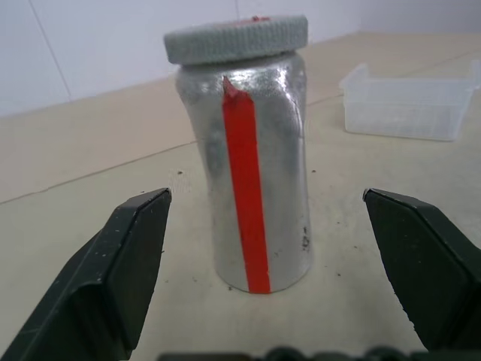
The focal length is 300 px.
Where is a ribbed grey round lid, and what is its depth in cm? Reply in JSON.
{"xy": [258, 37], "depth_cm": 8.4}
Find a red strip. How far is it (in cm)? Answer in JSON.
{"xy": [237, 104], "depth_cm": 9.2}
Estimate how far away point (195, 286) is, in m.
0.137
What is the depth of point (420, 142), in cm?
23.1
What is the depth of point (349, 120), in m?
0.266
